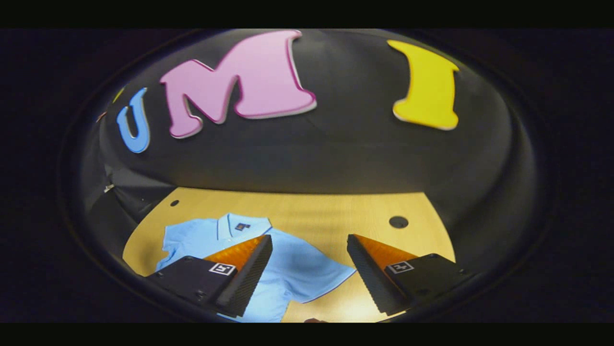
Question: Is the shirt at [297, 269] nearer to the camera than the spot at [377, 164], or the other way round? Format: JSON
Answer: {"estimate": "shirt at [297, 269]"}

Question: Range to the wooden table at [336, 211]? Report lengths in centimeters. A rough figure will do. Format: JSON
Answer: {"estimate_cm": 43}

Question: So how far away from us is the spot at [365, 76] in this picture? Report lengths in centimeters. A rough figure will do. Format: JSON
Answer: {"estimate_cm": 22}

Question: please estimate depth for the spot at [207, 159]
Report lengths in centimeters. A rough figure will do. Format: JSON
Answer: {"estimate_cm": 39}

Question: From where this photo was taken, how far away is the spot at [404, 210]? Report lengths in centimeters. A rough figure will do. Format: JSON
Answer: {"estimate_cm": 39}

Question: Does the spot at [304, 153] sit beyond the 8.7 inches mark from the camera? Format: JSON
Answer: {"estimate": true}

